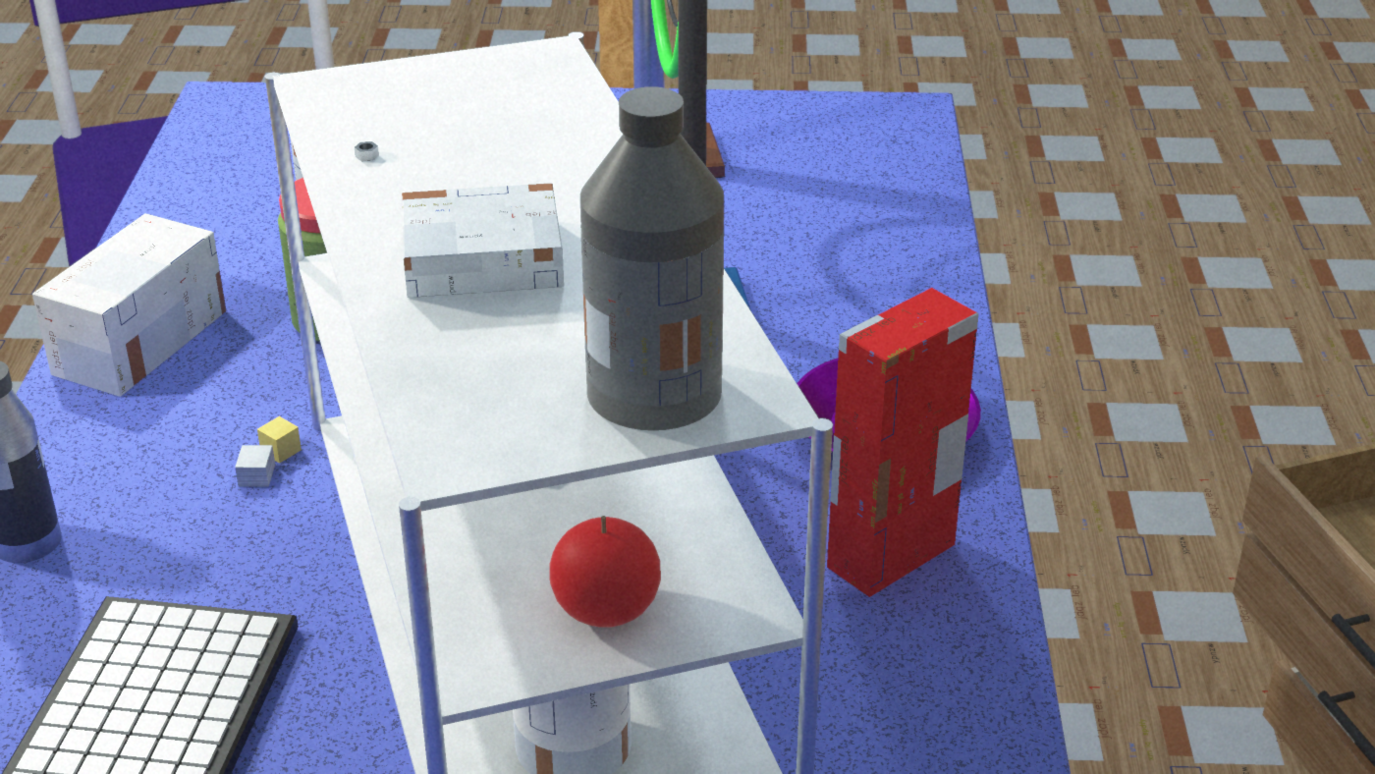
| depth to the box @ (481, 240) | 1.06 m |
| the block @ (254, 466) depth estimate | 1.38 m |
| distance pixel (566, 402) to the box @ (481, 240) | 0.13 m |
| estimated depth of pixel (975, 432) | 1.44 m |
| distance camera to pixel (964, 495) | 1.38 m |
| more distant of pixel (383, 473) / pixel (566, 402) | Pixel (383, 473) |
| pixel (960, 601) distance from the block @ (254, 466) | 0.51 m |
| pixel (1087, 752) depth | 2.46 m |
